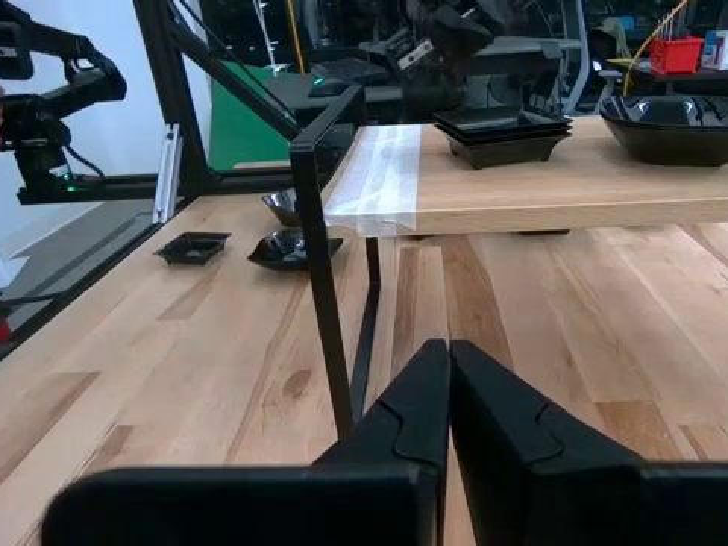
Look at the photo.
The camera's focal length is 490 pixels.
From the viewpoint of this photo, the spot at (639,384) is 12.4 in away.
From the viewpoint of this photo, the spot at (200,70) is 28.4 in away.
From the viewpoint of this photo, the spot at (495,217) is 8.6 in away.
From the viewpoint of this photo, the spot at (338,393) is 11.0 in away.
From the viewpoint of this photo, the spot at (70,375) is 15.6 in away.
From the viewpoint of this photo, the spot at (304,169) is 8.8 in away.
